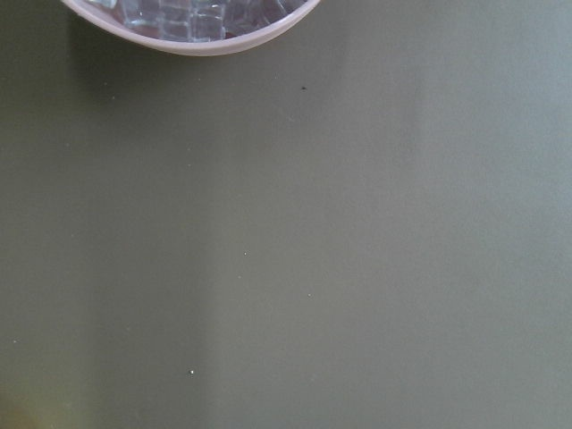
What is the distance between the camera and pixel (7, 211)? 12.1 inches.
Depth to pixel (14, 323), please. 12.3 inches.
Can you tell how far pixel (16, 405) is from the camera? 12.5 inches.
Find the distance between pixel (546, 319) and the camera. 12.7 inches.
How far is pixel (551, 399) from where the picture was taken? 12.9 inches.
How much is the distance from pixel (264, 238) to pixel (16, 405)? 9.2 inches.
